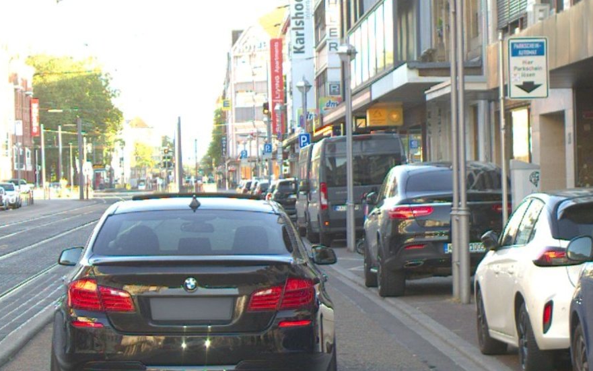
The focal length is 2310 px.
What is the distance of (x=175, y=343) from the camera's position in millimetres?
13903

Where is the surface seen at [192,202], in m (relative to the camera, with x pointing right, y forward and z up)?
(-0.70, 15.56, -0.11)

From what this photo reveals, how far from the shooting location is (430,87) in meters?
59.9

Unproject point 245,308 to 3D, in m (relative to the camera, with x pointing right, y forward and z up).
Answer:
(-0.31, 13.94, -0.74)

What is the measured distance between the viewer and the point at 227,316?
1391 cm

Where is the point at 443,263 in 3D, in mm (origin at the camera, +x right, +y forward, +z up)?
(1850, 29150, -981)

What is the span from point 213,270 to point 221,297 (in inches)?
6.8

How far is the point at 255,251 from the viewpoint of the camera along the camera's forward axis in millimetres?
14153

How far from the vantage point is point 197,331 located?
45.8ft

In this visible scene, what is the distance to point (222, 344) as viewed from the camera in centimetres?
1393

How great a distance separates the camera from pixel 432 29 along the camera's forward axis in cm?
6893

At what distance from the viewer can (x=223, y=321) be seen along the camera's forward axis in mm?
13972

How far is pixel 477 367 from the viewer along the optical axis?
19.3 meters

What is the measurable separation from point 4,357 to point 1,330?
3.75 m
